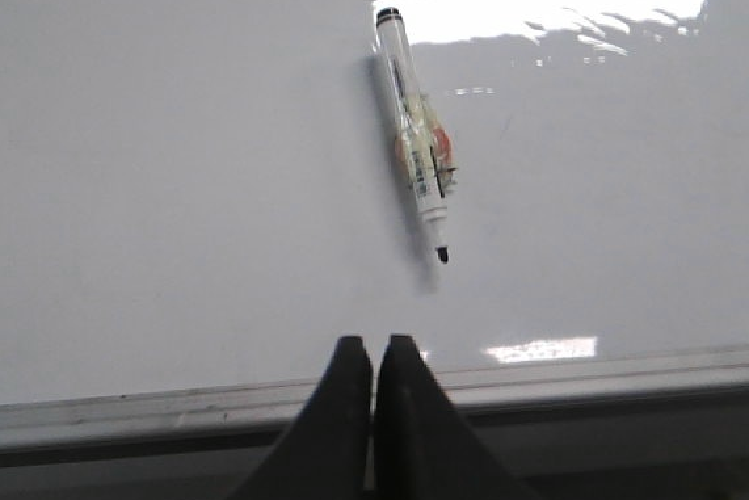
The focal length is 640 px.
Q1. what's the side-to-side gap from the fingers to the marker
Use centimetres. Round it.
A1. Right 3 centimetres.

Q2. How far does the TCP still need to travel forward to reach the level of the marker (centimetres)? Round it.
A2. Approximately 21 centimetres.

